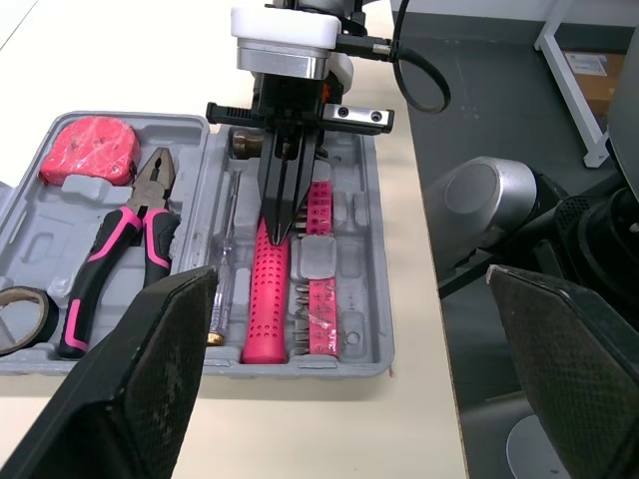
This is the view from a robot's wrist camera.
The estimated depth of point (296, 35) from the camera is 6.3 inches.
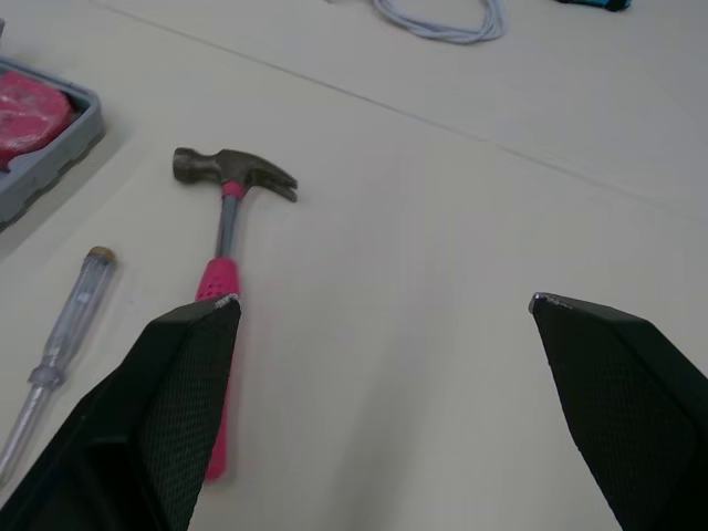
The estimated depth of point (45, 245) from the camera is 8.8 inches.
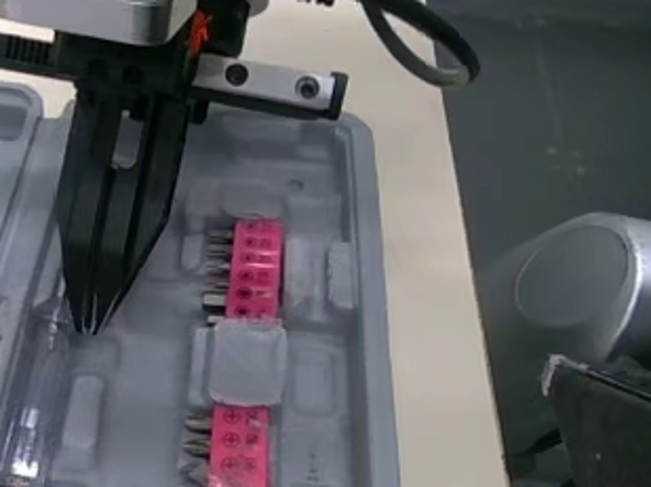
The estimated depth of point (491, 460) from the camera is 10.2 inches.
